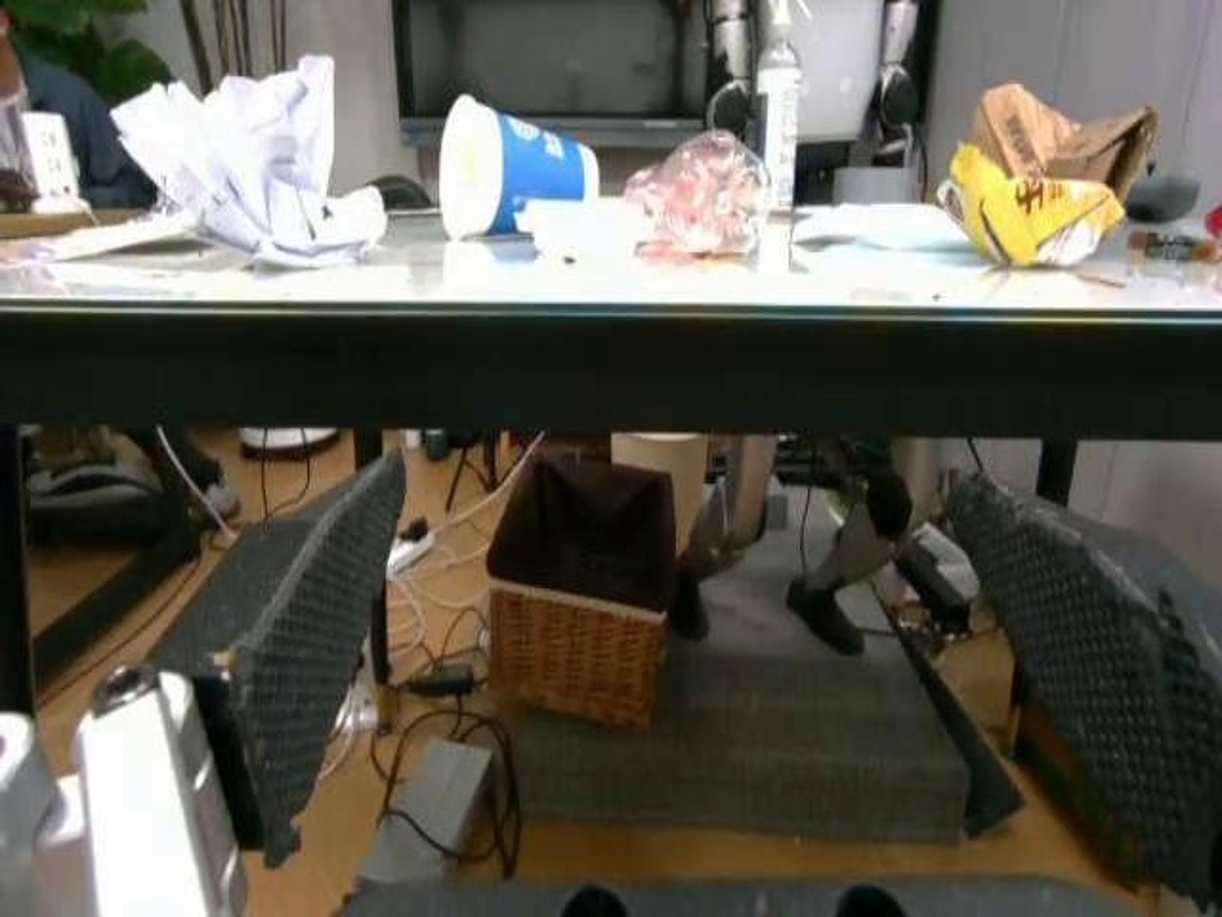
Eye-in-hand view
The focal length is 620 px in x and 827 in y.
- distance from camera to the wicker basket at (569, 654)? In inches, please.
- The wicker basket at (569, 654) sits about 42.2 inches away.
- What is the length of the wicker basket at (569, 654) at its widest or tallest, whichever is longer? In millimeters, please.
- close to 289 millimeters
